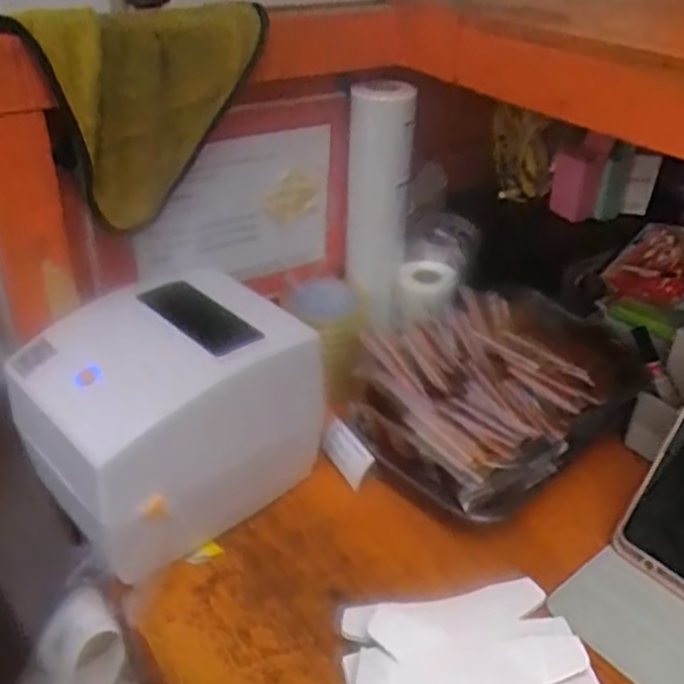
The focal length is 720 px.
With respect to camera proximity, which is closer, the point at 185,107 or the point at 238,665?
the point at 238,665

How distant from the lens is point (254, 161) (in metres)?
0.731

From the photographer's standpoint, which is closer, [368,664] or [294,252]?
[368,664]

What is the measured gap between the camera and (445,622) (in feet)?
1.859

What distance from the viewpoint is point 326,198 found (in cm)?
80.5

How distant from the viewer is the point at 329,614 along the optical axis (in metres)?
0.577

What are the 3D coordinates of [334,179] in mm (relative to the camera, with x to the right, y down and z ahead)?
(-8, -178, 792)

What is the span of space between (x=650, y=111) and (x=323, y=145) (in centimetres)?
35.1

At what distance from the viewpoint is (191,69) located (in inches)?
22.94

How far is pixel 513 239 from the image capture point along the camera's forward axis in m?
0.918

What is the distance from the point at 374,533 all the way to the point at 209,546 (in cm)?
14.4

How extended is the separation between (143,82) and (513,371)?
407 mm

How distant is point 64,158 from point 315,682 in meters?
0.466

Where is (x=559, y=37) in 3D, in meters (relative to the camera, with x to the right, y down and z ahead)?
(0.170, -0.238, 0.567)

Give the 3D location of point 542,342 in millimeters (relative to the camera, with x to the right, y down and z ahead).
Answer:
(198, 0, 715)

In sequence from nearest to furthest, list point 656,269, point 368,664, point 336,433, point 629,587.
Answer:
point 368,664, point 629,587, point 336,433, point 656,269

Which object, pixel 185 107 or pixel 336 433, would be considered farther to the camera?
pixel 336 433

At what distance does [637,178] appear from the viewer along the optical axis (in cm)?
83.0

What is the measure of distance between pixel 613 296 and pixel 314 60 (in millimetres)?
430

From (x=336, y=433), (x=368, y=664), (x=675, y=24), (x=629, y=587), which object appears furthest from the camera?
(x=675, y=24)

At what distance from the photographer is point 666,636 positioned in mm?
561

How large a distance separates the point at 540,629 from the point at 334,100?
537 millimetres

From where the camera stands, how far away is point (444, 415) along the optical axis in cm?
60.6
